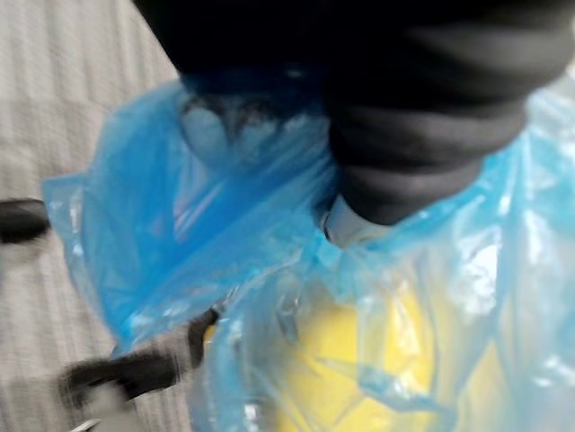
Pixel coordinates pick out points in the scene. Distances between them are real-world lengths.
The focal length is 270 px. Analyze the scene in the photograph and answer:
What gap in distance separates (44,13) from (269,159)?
667 mm

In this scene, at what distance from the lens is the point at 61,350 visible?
0.486 meters

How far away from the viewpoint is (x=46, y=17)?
0.464 metres

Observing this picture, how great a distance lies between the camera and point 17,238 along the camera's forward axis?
0.452m

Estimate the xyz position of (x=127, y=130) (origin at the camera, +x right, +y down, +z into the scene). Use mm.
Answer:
(-63, -34, 102)

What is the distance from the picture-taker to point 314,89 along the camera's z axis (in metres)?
0.068

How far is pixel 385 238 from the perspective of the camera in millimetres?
140

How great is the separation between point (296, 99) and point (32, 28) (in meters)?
0.664

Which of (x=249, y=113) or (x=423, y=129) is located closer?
(x=423, y=129)

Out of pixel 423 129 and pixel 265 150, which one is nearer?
pixel 423 129

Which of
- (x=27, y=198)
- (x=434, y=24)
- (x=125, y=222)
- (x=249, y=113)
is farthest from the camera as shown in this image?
(x=27, y=198)

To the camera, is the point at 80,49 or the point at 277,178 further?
the point at 80,49

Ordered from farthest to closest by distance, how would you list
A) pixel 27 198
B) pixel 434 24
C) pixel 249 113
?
pixel 27 198
pixel 249 113
pixel 434 24

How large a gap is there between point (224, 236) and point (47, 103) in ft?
1.933

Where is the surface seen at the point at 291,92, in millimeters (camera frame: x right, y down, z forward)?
(-1, -34, 71)

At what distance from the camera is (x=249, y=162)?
0.283 feet

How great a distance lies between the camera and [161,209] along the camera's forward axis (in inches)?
4.12

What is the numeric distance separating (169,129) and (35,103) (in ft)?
1.880

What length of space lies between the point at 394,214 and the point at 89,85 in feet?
2.104

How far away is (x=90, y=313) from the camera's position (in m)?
0.508

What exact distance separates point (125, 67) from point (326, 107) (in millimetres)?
638

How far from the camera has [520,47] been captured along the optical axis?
3.8 centimetres

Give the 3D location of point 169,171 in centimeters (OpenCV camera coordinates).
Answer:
(-4.6, -1.9, 9.9)
